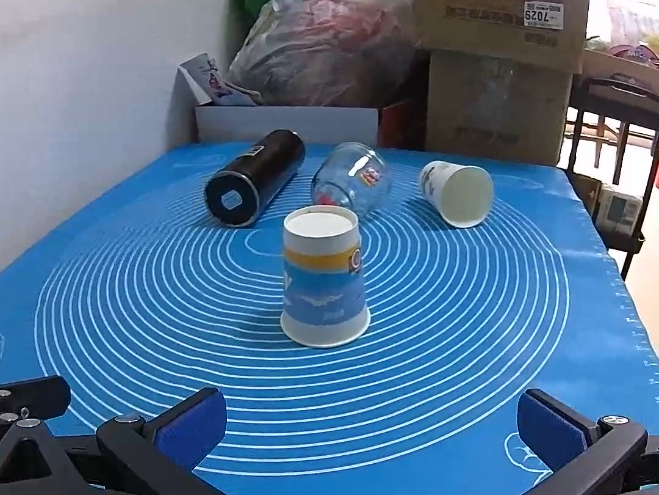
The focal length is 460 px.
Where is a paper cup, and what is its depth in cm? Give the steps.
Location: (324, 306)
Opposite edges: (325, 205), (325, 347)
Apparent size = 347 - 205 = 142 px
Physical size ≈ 10.1 cm
Distance from the camera = focal length · physical size / apparent size = 460 · 10.1 / 142 = 32.7 cm
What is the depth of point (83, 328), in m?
0.325
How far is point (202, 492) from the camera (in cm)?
6.4
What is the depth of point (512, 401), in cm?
28.3
